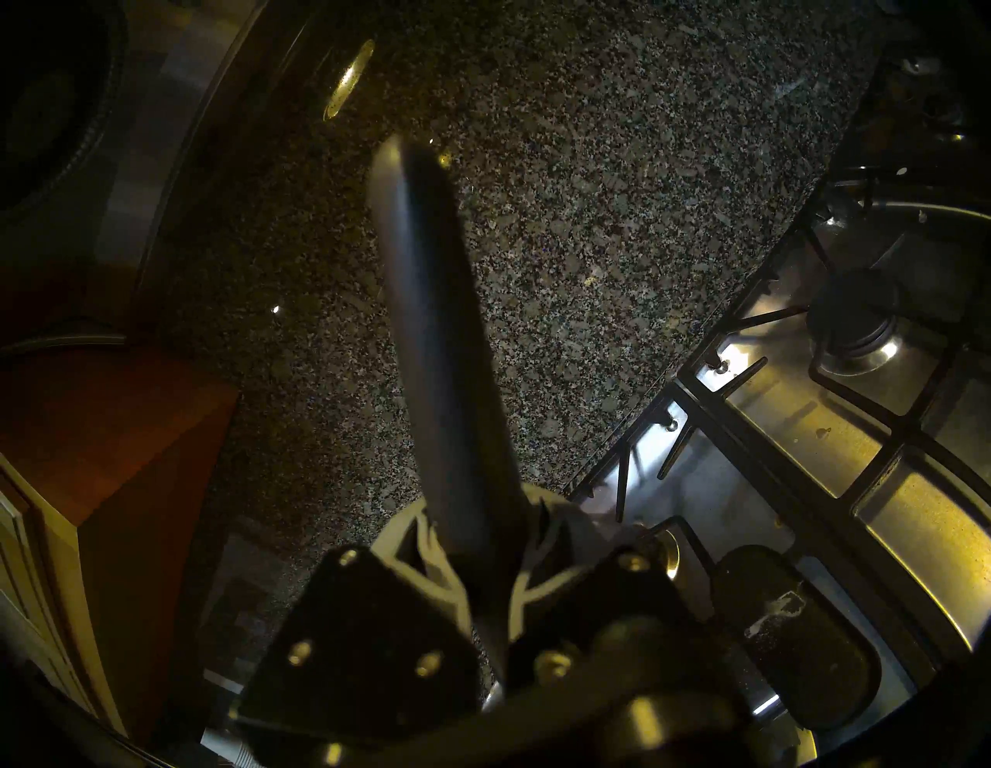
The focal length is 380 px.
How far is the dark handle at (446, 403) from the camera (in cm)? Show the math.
Real span ≈ 2.1 cm
Edge pixels: (409, 413), (498, 391)
Apparent span = √((498 − 409)² + (413 − 391)²) = 92 px
Distance from the camera = focal length × real span ÷ apparent span = 380 × 2.1 ÷ 92 = 8.7 cm
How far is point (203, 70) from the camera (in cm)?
28.4
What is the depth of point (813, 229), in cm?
32.7
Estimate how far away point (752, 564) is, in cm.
13.1
